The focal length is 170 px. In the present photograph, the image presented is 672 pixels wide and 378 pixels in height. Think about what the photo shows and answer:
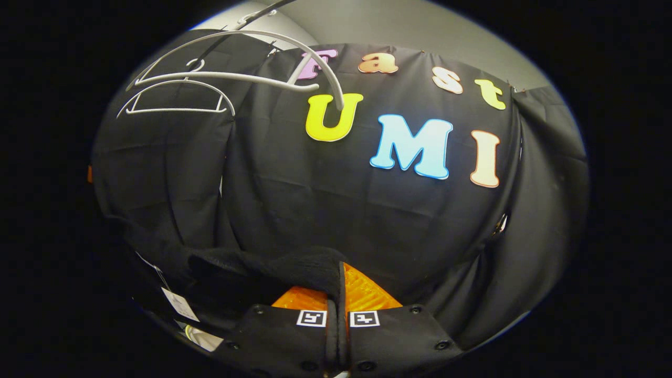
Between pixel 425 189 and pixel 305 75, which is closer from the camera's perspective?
pixel 425 189

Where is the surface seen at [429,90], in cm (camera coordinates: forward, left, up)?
(57.1, -44.1, 56.0)

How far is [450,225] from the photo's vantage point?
0.59 metres

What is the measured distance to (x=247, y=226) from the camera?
0.94m

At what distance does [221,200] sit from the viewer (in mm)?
910

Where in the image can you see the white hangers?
(175, 97)

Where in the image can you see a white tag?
(179, 304)

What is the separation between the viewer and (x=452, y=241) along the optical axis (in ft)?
1.92

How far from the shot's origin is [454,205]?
1.894 feet

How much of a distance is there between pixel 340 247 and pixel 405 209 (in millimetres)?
358

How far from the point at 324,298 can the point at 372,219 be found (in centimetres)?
64.4

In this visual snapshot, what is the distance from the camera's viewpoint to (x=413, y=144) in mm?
626

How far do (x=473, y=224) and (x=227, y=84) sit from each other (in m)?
1.69

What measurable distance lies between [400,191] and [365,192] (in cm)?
15.0

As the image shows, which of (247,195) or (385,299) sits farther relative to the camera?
(247,195)

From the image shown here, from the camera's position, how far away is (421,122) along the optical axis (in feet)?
1.98

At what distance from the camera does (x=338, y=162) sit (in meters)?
0.74

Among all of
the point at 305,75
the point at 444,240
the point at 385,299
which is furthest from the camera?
the point at 305,75

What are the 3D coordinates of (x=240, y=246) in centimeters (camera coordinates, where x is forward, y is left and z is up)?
(97.8, 67.1, -42.2)
